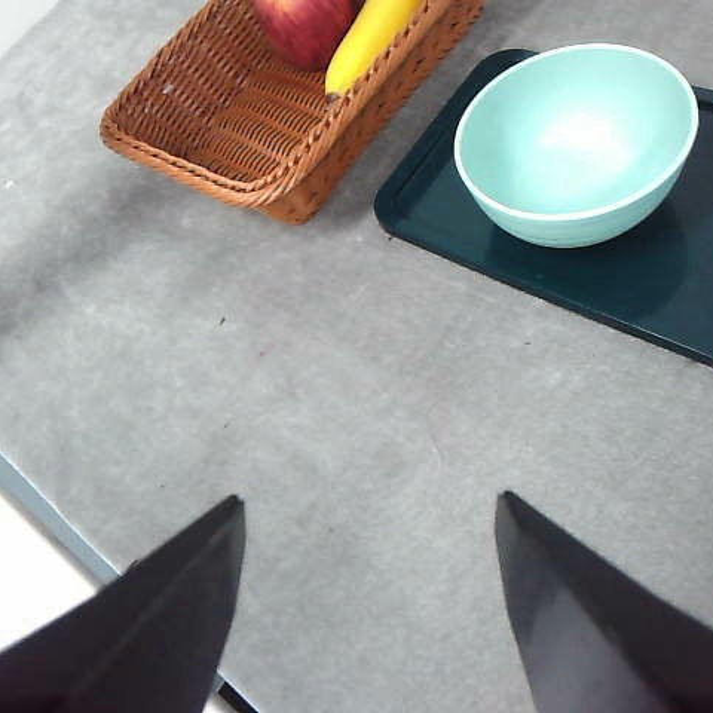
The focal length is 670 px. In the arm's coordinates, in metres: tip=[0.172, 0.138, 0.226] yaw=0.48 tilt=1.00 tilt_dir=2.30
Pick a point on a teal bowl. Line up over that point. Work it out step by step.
Teal bowl: pixel (574, 144)
Spot straight below the gripper: (537, 677)
Offset right in the picture ≈ 0.062 m
Offset up in the picture ≈ 0.283 m
Picture right, in the arm's axes = (cos(yaw), sin(yaw)) = (cos(0.48), sin(0.48)) = (0.887, 0.462)
Picture up, in the arm's axes = (-sin(yaw), cos(yaw)) = (-0.462, 0.887)
Move = offset right * picture right + offset up * picture up = 0.062 * (0.887, 0.462) + 0.283 * (-0.462, 0.887) = (-0.076, 0.280) m
Target = tip + move = (0.172, 0.138) + (-0.076, 0.280) = (0.096, 0.418) m
Distance to move = sqrt((-0.076)^2 + 0.280^2) = 0.290 m
Lined up to begin with (within 0.02 m)? 0.290 >= 0.02, so no
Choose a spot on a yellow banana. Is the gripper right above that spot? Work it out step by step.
Yellow banana: pixel (346, 67)
Spot straight below the gripper: (537, 677)
Offset right in the picture ≈ -0.068 m
Offset up in the picture ≈ 0.363 m
Picture right, in the arm's axes = (cos(yaw), sin(yaw)) = (cos(0.48), sin(0.48)) = (0.887, 0.462)
Picture up, in the arm's axes = (-sin(yaw), cos(yaw)) = (-0.462, 0.887)
Move = offset right * picture right + offset up * picture up = -0.068 * (0.887, 0.462) + 0.363 * (-0.462, 0.887) = (-0.228, 0.291) m
Target = tip + move = (0.172, 0.138) + (-0.228, 0.291) = (-0.056, 0.429) m
Distance to move = sqrt((-0.228)^2 + 0.291^2) = 0.370 m
Lined up (within 0.02 m)? 0.370 >= 0.02, so no
